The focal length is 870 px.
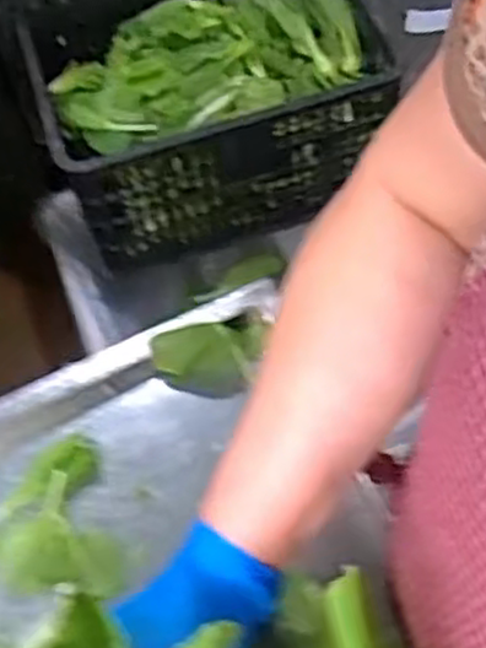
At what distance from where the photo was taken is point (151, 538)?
24.32 inches

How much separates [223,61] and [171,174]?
17.3cm

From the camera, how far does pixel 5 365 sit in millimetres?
1462

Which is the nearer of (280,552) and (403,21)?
(280,552)

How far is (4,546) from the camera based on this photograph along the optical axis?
0.627 metres

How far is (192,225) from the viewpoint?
1278mm

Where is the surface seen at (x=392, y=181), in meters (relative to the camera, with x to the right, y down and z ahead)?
(0.073, -0.070, 0.421)

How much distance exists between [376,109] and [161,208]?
0.330 m

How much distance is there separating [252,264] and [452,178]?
1.121 metres

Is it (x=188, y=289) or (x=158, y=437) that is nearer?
(x=158, y=437)

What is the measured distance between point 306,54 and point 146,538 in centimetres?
84.9

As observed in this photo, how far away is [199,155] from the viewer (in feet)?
3.796

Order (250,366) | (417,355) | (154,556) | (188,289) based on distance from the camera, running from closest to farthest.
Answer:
(417,355) → (154,556) → (250,366) → (188,289)

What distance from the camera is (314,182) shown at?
1274 millimetres

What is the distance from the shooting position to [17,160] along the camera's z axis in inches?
58.71

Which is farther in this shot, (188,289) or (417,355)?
(188,289)

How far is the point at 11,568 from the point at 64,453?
8.9cm

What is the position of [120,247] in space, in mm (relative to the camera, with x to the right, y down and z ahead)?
(-176, -111, 1254)

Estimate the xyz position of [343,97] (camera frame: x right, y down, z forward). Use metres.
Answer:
(0.133, -0.302, 1.150)

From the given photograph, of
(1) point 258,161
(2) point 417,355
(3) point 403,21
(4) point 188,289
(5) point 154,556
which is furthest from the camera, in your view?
(3) point 403,21

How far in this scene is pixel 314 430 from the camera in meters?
0.430

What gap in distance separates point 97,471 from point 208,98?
0.696 m

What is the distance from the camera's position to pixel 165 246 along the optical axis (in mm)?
1285
